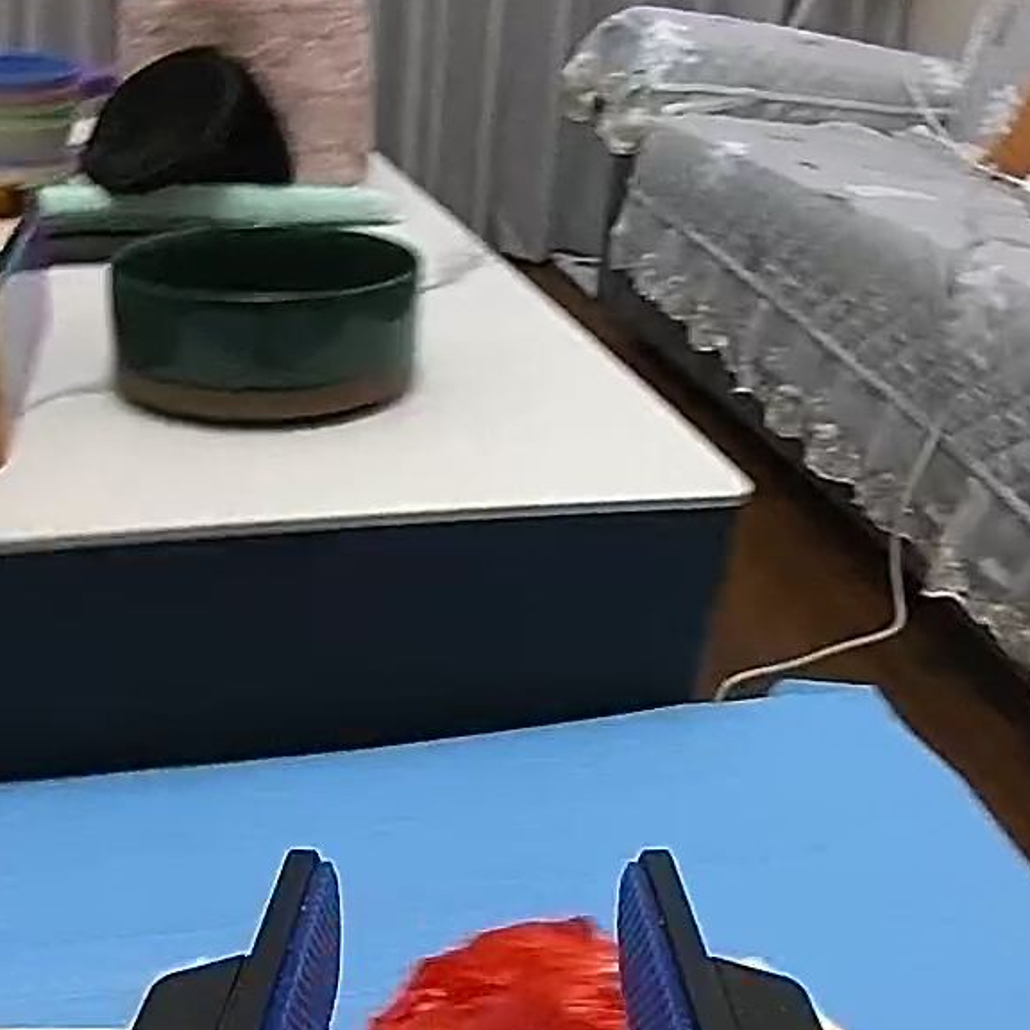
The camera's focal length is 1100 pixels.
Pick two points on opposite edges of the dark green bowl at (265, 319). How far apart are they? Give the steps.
Physical size ≈ 12.8 cm
Edge pixels: (113, 327), (415, 327)
Size in pixels = 415 - 113 = 302 px
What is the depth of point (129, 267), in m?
0.464
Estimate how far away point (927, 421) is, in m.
1.050
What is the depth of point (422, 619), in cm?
41.7
